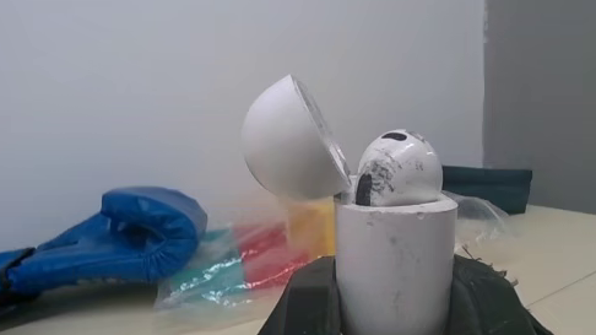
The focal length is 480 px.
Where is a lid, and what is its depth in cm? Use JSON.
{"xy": [293, 156], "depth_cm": 7.6}
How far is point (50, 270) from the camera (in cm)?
49.1
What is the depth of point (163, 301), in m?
0.475
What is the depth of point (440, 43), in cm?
87.2
